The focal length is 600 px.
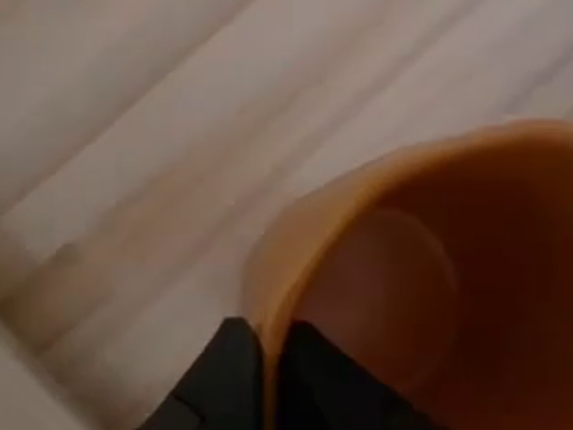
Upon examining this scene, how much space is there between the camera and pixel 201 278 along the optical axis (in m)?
0.229

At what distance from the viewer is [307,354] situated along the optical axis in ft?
0.287

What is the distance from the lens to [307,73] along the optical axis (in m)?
0.237

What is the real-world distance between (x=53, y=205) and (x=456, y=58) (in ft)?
0.549

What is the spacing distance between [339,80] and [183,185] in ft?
0.238

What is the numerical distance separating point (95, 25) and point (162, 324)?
0.373 feet

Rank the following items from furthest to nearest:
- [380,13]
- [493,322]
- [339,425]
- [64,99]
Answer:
[380,13] > [64,99] > [493,322] > [339,425]

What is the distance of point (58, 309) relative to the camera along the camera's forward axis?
0.705 feet

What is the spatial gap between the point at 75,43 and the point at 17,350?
0.364 ft

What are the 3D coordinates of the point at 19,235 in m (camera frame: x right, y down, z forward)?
(-0.098, 0.007, 0.210)

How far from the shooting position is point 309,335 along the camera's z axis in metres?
0.096

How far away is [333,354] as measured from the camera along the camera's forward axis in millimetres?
88

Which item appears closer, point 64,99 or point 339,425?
point 339,425

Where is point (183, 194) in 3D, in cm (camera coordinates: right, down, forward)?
(-3.9, -0.8, 22.6)

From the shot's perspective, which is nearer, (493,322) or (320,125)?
(493,322)

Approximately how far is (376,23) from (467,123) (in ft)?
0.179

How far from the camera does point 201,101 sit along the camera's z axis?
0.743 ft

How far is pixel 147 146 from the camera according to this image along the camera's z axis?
22.2 cm

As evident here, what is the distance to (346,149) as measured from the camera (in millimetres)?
242

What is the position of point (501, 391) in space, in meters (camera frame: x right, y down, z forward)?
(0.054, 0.046, 0.160)

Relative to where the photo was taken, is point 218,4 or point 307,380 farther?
point 218,4

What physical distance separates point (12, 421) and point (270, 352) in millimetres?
122

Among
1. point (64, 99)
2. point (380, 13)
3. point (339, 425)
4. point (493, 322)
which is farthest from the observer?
point (380, 13)
